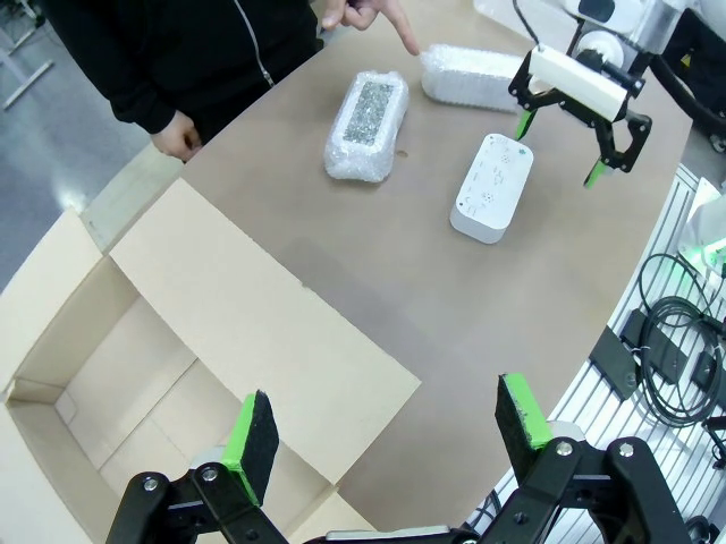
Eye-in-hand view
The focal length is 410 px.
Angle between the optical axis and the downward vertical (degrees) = 18
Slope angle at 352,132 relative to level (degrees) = 2
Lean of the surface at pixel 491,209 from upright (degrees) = 89
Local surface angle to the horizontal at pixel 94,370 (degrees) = 1
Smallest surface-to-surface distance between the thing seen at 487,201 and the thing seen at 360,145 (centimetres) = 9.2
